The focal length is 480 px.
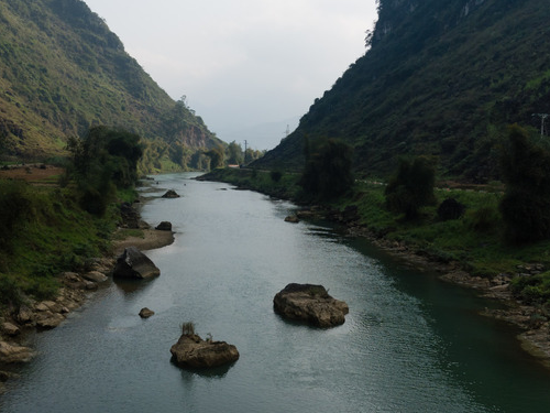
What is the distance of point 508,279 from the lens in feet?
145

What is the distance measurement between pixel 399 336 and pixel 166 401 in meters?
16.9

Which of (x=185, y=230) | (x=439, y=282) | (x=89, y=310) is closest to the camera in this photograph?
(x=89, y=310)

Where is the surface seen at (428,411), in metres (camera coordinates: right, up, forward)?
(7.42, -9.95, 24.02)

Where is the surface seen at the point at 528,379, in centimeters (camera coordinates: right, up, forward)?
(1387, -947, 2738)

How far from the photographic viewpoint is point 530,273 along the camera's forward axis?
4328 cm

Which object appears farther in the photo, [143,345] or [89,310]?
[89,310]

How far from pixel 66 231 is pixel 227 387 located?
32.4 m

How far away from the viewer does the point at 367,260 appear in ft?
184

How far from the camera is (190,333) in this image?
1170 inches

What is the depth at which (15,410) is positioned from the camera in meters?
21.7

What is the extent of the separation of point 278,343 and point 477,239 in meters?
32.0

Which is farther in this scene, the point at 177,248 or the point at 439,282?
the point at 177,248

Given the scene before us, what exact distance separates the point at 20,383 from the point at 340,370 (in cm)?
1724

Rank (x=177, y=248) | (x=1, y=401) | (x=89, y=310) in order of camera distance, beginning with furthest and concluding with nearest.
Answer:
(x=177, y=248) → (x=89, y=310) → (x=1, y=401)

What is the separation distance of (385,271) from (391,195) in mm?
23775

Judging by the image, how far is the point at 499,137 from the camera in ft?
269

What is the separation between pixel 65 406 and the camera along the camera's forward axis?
74.0 ft

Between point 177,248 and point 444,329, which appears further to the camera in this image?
point 177,248

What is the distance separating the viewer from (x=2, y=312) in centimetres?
3014

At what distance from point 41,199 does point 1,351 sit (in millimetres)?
27760

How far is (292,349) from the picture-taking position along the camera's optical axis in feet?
101

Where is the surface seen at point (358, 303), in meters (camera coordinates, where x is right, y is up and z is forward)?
(6.80, -7.99, 40.30)
